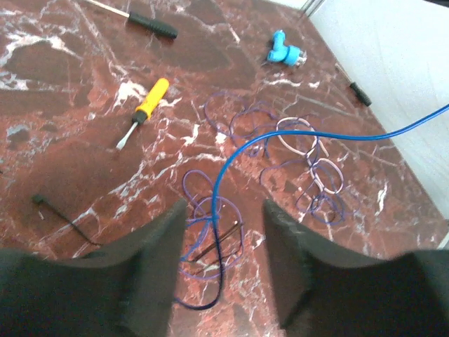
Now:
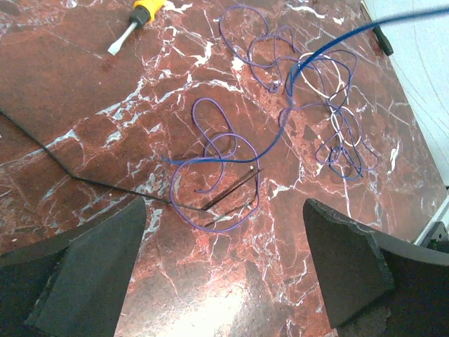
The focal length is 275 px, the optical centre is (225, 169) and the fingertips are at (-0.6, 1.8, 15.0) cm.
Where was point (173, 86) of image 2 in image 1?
[167, 164]
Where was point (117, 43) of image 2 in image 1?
[123, 139]
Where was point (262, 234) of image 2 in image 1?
[248, 279]
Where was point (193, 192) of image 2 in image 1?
[185, 247]
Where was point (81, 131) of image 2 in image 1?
[98, 208]
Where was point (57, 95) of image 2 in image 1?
[81, 183]
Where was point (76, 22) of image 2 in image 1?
[95, 129]
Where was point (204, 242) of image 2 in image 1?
[195, 289]
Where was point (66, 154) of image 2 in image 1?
[87, 226]
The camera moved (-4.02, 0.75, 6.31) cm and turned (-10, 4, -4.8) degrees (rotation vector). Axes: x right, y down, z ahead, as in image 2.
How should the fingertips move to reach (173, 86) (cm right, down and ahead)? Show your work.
In image 1: (167, 164)
Lens distortion: small
Without the rotation = (167, 164) rotated by (10, -4, 4.8) degrees = (148, 109)
Disparity in x = 148 − 173 = -25 px
Pixels from centre = 148 − 225 = -77 px
Depth = (focal length × move right − pixels from centre × move ahead) ÷ disparity = (275 × (-4.02) − (-77) × 6.31) ÷ (-25) = (-1105.5 − (-485.87)) ÷ (-25) = -619.63 ÷ (-25) = 24.8 cm
Right of the camera = (x − centre x) × depth ÷ focal length = (173 − 225) × 24.8 ÷ 275 = -4.7 cm
Down from the camera = (y − centre y) × depth ÷ focal length = (86 − 169) × 24.8 ÷ 275 = -7.5 cm
From the fingertips = (right, down, depth) − fingertips = (-4.7, -7.5, 24.8) − (-0.6, 1.8, 15.0) = (-4.1, -9.3, 9.8) cm
Would closing now pinch that exact spot? no
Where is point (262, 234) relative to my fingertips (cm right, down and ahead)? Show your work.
In image 1: (248, 279)
Lens distortion: small
Without the rotation = (248, 279) rotated by (10, -4, 4.8) degrees = (221, 227)
Disparity in x = 221 − 262 = -41 px
Pixels from centre = 221 − 225 = -4 px
Depth = (focal length × move right − pixels from centre × move ahead) ÷ disparity = (275 × (-4.02) − (-4) × 6.31) ÷ (-41) = (-1105.5 − (-25.24)) ÷ (-41) = -1080.26 ÷ (-41) = 26.3 cm
Right of the camera = (x − centre x) × depth ÷ focal length = (262 − 225) × 26.3 ÷ 275 = 3.5 cm
Down from the camera = (y − centre y) × depth ÷ focal length = (234 − 169) × 26.3 ÷ 275 = 6.2 cm
From the fingertips = (right, down, depth) − fingertips = (3.5, 6.2, 26.3) − (-0.6, 1.8, 15.0) = (4.1, 4.4, 11.3) cm
Would closing now pinch that exact spot? no
